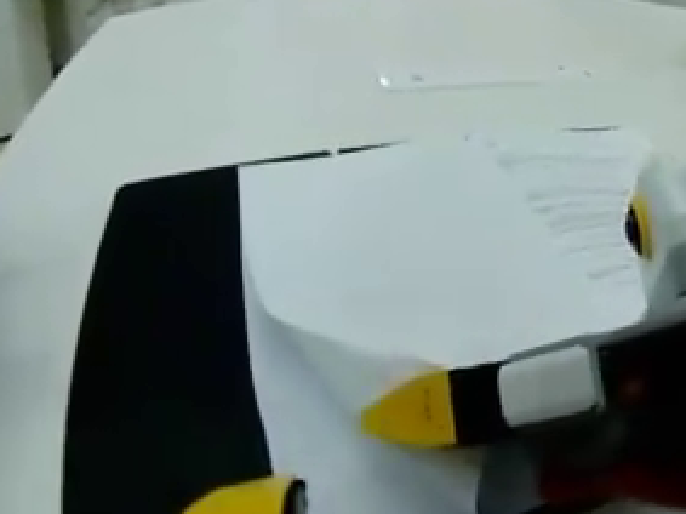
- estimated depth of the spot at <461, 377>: 166 millimetres
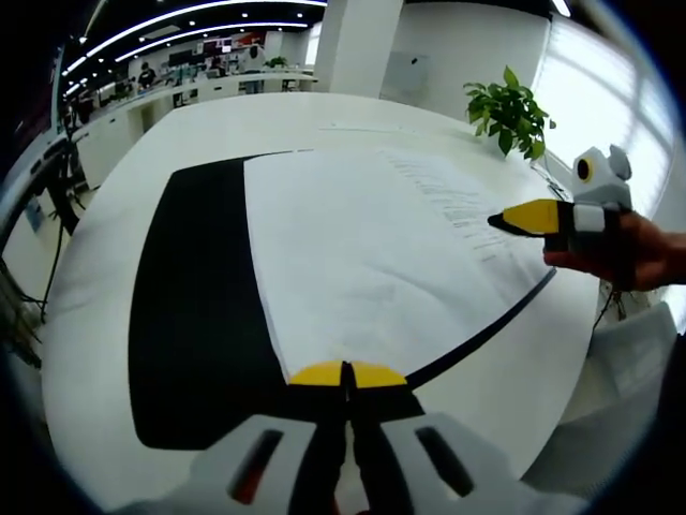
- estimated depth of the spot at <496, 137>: 618 millimetres
